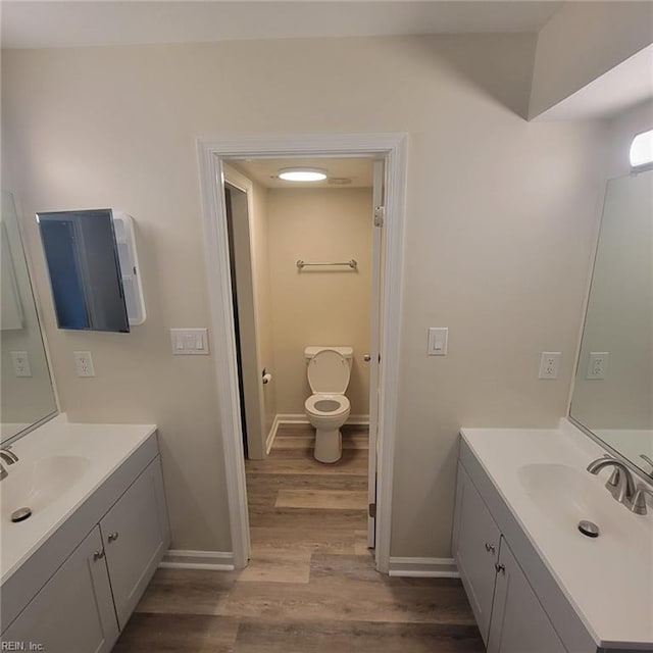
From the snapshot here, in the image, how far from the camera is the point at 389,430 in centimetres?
165

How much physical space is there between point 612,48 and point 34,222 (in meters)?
2.13

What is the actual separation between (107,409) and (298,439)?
179 centimetres

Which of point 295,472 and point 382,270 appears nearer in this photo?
point 382,270

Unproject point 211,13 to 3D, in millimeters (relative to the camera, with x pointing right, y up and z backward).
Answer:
(-388, 1058, -1178)

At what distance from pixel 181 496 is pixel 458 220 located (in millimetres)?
1894

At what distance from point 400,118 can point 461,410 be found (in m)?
1.28

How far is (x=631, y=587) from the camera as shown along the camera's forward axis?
0.90m

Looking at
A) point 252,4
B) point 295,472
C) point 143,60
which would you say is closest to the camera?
point 252,4

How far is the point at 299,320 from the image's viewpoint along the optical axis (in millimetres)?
3219

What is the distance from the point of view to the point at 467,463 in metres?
1.59

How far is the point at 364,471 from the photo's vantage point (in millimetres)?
2709

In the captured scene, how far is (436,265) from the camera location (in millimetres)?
1477

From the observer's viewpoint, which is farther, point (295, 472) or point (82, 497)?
point (295, 472)

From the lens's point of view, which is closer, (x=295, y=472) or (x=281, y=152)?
(x=281, y=152)

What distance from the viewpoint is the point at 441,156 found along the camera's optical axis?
1.38m

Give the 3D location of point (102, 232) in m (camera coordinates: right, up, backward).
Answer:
(-0.89, 0.38, -1.39)

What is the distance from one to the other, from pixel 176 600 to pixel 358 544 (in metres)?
0.99

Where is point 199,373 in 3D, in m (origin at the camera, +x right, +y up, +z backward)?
(-0.60, -0.22, -1.64)

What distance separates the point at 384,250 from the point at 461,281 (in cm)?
36

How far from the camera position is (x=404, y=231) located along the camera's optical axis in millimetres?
1438

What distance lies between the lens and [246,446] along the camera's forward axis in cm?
288

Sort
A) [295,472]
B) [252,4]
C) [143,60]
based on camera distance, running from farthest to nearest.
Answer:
[295,472] > [143,60] > [252,4]
